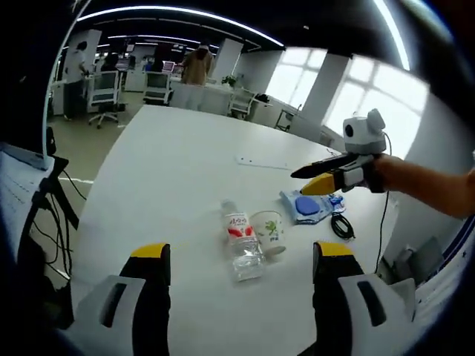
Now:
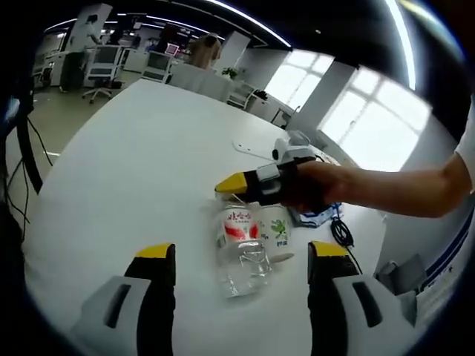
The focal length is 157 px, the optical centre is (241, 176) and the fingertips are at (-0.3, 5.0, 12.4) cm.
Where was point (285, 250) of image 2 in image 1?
[277, 244]
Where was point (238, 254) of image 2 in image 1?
[239, 248]
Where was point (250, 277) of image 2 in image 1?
[251, 265]
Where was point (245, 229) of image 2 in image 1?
[242, 230]
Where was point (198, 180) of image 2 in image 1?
[207, 195]
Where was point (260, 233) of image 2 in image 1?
[257, 232]
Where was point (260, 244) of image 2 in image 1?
[258, 240]
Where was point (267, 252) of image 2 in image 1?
[262, 246]
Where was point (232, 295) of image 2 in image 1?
[239, 280]
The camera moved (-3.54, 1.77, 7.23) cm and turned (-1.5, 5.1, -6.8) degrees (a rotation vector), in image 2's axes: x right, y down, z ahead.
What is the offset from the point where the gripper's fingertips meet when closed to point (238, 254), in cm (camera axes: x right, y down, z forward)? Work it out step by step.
Match in image 1: (239, 248)
Lens distortion: too large to triangulate
Depth by eye ~ 16.8 cm
Right of the camera ~ -0.4 cm
Down from the camera ~ 9.1 cm
From the fingertips = (right, down, depth) - fingertips = (-0.4, 9.1, 16.8) - (-0.3, 5.0, 12.4) = (-0.1, 4.1, 4.4) cm
Between the fingers? no
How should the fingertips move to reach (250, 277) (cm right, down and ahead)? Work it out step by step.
Match in image 1: (251, 265)
Lens distortion: too large to triangulate
Depth by eye ~ 16.2 cm
Right of the camera ~ 1.0 cm
Down from the camera ~ 12.2 cm
From the fingertips = (right, down, depth) - fingertips = (1.0, 12.2, 16.2) - (-0.3, 5.0, 12.4) = (1.3, 7.2, 3.8) cm
Between the fingers? no
